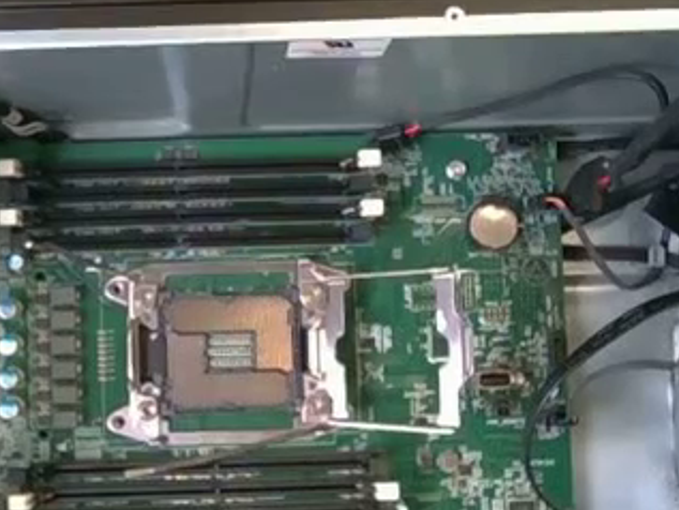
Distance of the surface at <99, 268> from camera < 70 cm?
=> yes
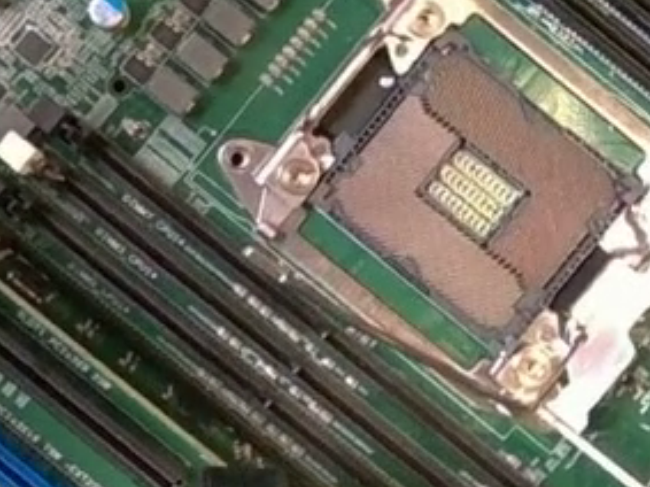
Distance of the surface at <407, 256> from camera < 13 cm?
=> no
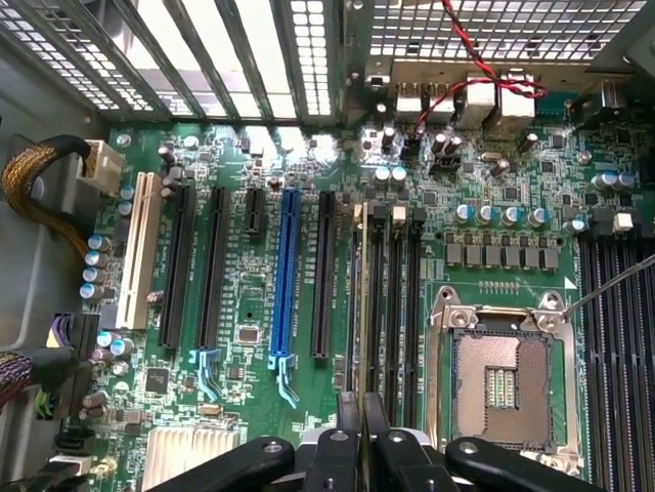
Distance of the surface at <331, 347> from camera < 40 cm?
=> yes
